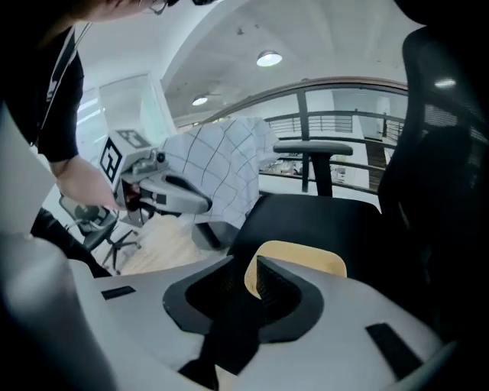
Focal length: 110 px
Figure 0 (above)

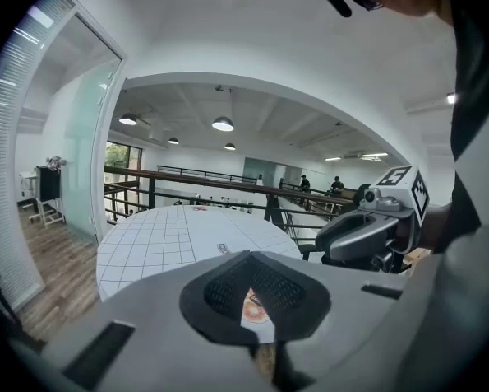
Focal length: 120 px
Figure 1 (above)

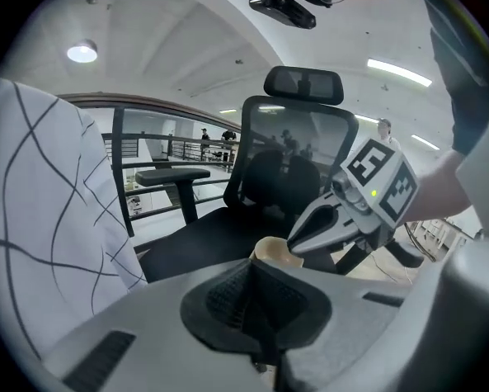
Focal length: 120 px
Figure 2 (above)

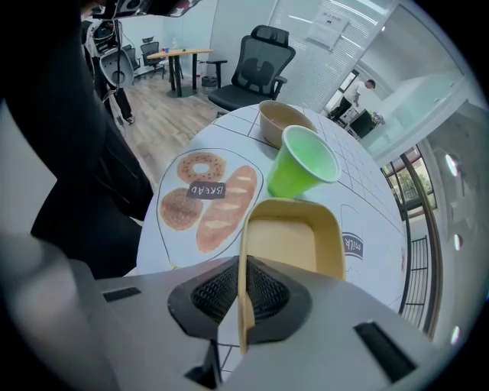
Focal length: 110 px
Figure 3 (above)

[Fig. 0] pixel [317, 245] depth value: 9.3 inches
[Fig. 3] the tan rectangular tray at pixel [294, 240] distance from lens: 5.4 inches
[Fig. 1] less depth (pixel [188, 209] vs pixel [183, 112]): pixel [188, 209]
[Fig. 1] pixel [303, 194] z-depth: 53.4 inches
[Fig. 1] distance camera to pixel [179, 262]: 15.9 inches
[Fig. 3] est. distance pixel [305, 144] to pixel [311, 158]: 0.8 inches
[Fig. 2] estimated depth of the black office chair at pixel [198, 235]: 13.8 inches
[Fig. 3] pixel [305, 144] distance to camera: 4.8 inches
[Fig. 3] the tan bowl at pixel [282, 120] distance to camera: 8.5 inches
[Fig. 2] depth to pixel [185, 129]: 227.5 inches
